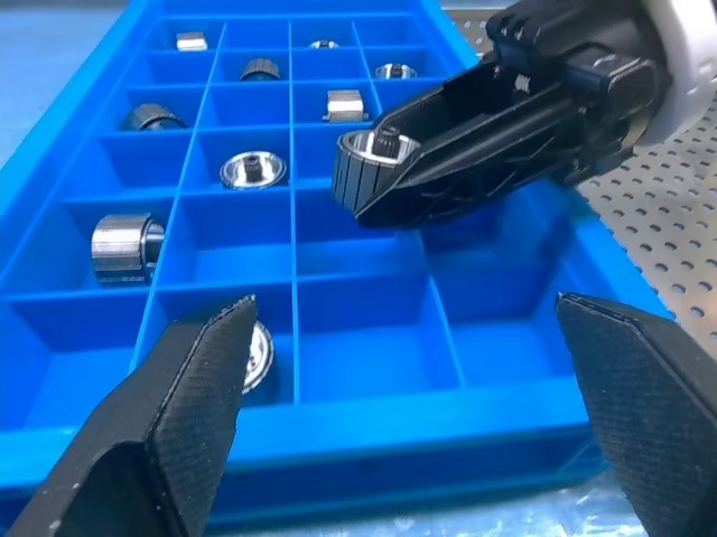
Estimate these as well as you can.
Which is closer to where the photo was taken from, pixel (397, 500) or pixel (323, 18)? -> pixel (397, 500)
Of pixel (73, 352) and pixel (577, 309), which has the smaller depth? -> pixel (577, 309)
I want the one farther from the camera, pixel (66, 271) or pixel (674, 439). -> pixel (66, 271)
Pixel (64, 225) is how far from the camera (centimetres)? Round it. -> about 19 centimeters
